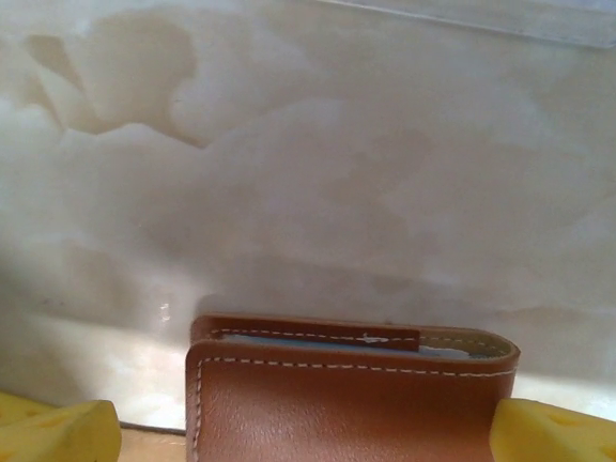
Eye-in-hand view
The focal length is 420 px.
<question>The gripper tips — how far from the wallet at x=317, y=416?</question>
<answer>3 millimetres</answer>
